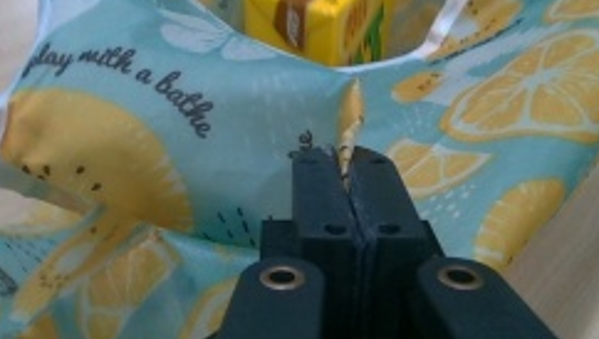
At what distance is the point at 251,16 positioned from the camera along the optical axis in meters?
0.21

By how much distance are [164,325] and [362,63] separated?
13.8 cm

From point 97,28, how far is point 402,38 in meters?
0.16

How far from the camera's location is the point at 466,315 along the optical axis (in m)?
0.07

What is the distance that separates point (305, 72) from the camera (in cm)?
13.3

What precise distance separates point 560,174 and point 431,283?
0.10 meters

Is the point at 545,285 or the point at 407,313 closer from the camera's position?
the point at 407,313

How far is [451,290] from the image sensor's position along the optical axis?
0.230 feet

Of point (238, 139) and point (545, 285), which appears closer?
point (238, 139)

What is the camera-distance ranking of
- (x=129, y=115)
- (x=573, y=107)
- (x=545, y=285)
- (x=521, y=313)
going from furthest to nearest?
(x=545, y=285) → (x=573, y=107) → (x=129, y=115) → (x=521, y=313)

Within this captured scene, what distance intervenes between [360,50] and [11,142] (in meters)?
0.15

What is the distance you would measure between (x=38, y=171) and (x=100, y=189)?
1.7 cm

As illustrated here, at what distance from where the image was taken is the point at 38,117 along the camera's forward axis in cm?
12.6

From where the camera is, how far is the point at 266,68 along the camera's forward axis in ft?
0.44

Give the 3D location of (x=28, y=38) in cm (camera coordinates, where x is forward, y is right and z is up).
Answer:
(36.4, -18.8, 9.1)

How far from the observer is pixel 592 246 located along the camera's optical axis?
0.844ft

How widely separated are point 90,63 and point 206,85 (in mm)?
30

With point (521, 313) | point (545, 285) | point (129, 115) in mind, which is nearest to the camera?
point (521, 313)

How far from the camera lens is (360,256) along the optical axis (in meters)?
0.08

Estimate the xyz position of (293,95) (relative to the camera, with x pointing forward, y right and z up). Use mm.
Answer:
(130, -2, 18)

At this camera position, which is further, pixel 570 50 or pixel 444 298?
pixel 570 50

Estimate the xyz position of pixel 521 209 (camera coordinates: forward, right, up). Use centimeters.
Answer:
(13.5, 5.5, -1.0)

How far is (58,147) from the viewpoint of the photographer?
13.2cm
